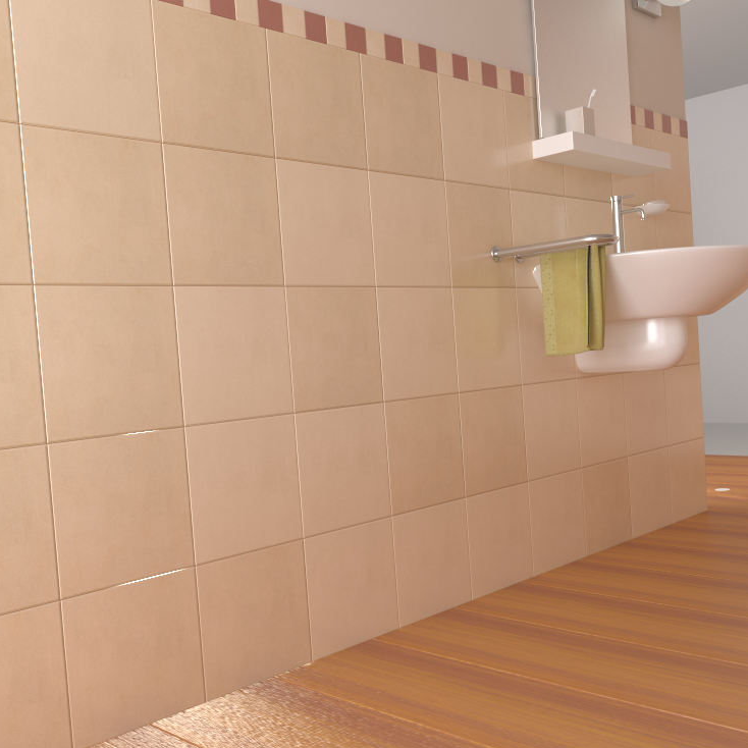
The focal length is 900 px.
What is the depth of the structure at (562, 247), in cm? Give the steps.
Edges: (491, 256), (617, 241)
Physical size ≈ 32.8 cm
Size in the image = √((617 - 491)² + (256 - 241)²) = 127 px
Distance from the camera = focal length × physical size / size in the image = 900 × 32.8 / 127 = 232.4 cm
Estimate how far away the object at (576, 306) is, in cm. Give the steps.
Edges: (572, 250), (576, 353)
Physical size ≈ 27.1 cm
Size in the image = √((576 - 572)² + (353 - 250)²) = 103 px
Distance from the camera = focal length × physical size / size in the image = 900 × 27.1 / 103 = 236.8 cm
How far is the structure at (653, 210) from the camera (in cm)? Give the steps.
Edges: (634, 210), (664, 201)
Physical size ≈ 10.2 cm
Size in the image = √((664 - 634)² + (210 - 201)²) = 31 px
Distance from the camera = focal length × physical size / size in the image = 900 × 10.2 / 31 = 296.1 cm
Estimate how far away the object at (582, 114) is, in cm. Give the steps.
Edges: (593, 89), (590, 135)
Physical size ≈ 13.2 cm
Size in the image = √((593 - 590)² + (135 - 89)²) = 46 px
Distance from the camera = focal length × physical size / size in the image = 900 × 13.2 / 46 = 258.3 cm
